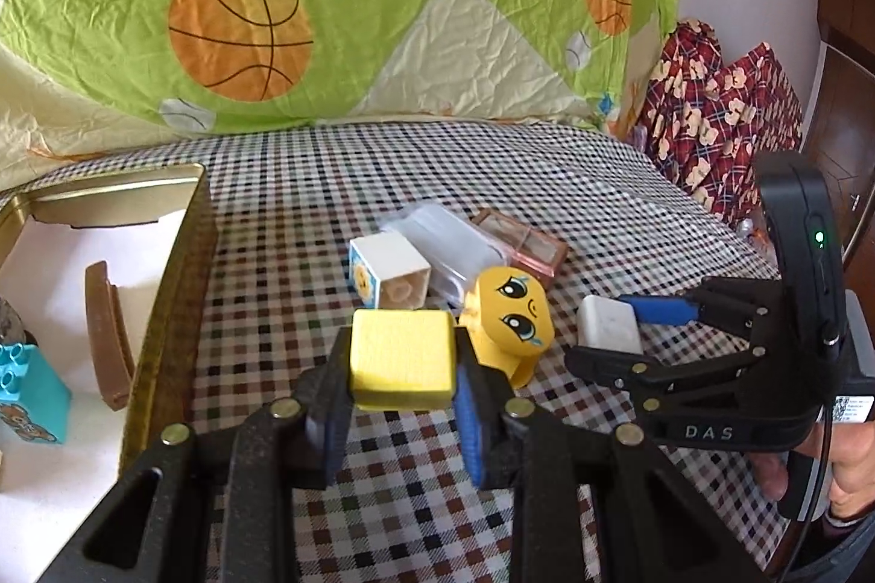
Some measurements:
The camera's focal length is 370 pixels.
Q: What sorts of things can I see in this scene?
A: There are toy blocks, a metal tin, clear and brown plastic cases, black grippers, a hand, and patterned fabrics.
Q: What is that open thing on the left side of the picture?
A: A gold-coloured metal tin
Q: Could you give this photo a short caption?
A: Two black grippers each hold a block above a checked cloth scattered with toys.
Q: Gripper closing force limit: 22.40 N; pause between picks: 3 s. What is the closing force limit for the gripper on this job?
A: 22.40 N
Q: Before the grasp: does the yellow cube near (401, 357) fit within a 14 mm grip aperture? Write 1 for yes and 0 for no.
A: 0
